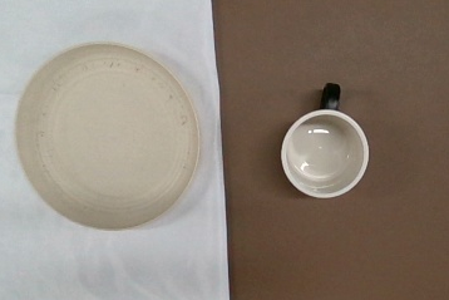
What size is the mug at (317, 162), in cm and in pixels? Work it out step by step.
True size ~ 10.7 cm
Opposite edges: (296, 189), (352, 120)
Apparent size = sqrt((352 - 296)**2 + (189 - 120)**2) = 89 px
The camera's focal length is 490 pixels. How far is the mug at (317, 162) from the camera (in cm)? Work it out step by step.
Depth = focal length * true size / apparent size = 490 * 10.7 / 89 = 58.9 cm
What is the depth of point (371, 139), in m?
0.609
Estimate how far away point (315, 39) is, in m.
0.588
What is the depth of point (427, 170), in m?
0.614
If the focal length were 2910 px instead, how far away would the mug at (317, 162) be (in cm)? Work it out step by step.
Depth = focal length * true size / apparent size = 2910 * 10.7 / 89 = 349.9 cm
